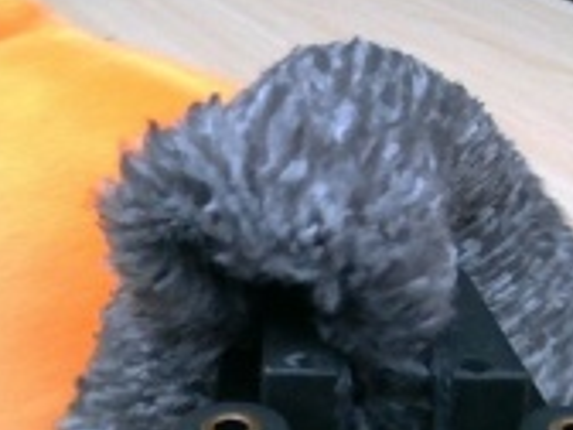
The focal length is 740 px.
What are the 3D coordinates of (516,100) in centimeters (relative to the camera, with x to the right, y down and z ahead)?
(13.0, -6.4, 42.3)

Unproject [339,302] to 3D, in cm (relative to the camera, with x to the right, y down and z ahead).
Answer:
(0.6, 0.9, 7.8)

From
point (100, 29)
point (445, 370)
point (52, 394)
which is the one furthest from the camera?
point (100, 29)

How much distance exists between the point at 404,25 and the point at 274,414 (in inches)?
18.17

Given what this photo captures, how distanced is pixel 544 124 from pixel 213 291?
0.355 meters

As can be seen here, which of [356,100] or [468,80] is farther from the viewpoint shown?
[468,80]

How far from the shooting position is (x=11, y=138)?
0.504 feet

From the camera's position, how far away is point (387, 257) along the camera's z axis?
7.7cm

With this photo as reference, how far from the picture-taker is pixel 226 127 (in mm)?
87

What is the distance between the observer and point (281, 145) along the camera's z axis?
0.278ft

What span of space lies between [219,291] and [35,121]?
8.7 centimetres

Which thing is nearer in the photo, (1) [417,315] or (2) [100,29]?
(1) [417,315]

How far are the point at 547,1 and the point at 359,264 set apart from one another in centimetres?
53.4

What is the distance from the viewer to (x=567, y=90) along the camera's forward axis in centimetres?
43.6

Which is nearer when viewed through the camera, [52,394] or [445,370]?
[445,370]

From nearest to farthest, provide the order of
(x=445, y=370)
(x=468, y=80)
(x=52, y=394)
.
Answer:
(x=445, y=370)
(x=52, y=394)
(x=468, y=80)

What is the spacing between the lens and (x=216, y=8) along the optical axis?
1.677ft

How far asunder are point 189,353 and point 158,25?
1.398 feet

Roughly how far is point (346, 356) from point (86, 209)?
0.260 feet

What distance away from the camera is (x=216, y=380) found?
8.5 cm

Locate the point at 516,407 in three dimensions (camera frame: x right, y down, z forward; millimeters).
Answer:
(23, 19, 73)

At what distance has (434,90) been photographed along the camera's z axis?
98 millimetres

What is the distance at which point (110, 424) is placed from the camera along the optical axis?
86 millimetres
